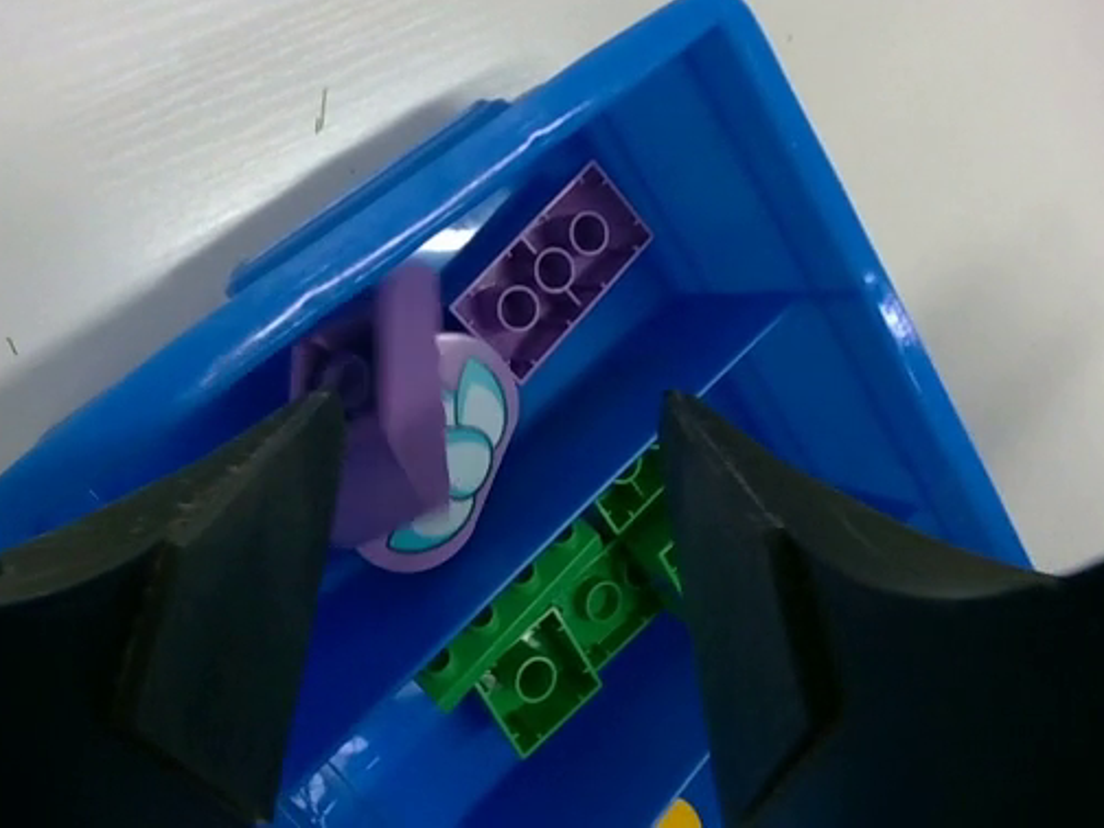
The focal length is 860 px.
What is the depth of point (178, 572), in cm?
8.5
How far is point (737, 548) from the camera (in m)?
0.099
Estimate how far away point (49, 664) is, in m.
0.063
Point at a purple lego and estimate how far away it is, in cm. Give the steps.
Pixel: (588, 235)
Endpoints: (520, 236), (591, 305)
Span in the image = √((591 − 520)² + (305 − 236)²) = 99 px
Real span ≈ 2.9 cm
Distance from the camera = focal length × real span ÷ span in the image = 860 × 2.9 ÷ 99 = 25.2 cm
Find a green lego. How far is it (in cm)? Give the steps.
Pixel: (539, 680)
Endpoints: (498, 721), (577, 645)
Span in the image = √((577 − 498)² + (721 − 645)²) = 110 px
Real span ≈ 3.1 cm
Distance from the camera = focal length × real span ÷ span in the image = 860 × 3.1 ÷ 110 = 24.2 cm
